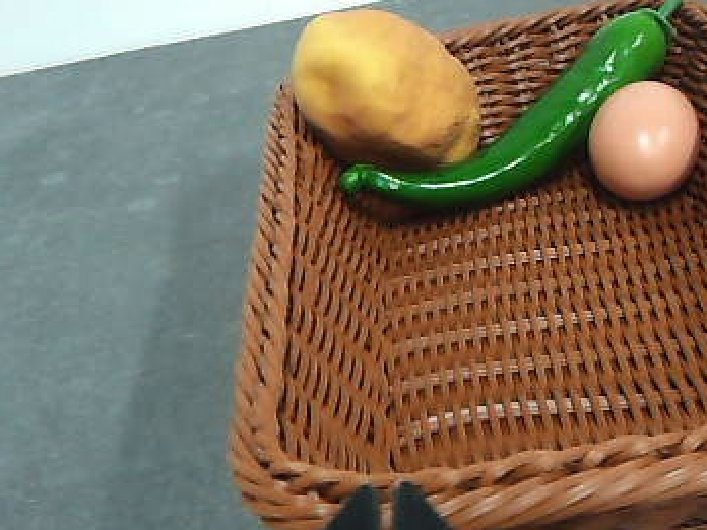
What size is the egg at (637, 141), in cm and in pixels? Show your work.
True span: about 4.1 cm
Edges: (590, 141), (697, 141)
Span in the image = 697 - 590 = 107 px
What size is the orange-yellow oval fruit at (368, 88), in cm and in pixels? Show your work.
True span: about 7.8 cm
Edges: (293, 88), (476, 88)
Span in the image = 476 - 293 = 183 px
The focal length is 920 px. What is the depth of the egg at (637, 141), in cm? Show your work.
Depth = focal length * true span / span in the image = 920 * 4.1 / 107 = 35.3 cm
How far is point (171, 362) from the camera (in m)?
0.361
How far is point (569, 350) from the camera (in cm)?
31.1
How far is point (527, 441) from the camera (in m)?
0.279
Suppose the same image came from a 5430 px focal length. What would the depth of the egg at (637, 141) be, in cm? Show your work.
Depth = focal length * true span / span in the image = 5430 * 4.1 / 107 = 208.1 cm
